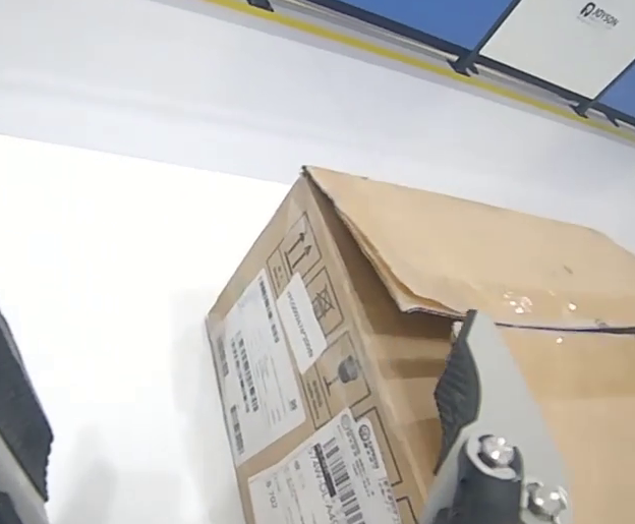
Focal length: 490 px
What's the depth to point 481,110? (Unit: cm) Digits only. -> 296.6
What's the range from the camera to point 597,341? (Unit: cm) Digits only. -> 26.5
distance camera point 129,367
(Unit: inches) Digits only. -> 12.8
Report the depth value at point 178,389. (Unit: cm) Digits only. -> 33.4
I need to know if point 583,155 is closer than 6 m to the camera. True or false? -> true
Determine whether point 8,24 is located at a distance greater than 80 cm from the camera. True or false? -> true
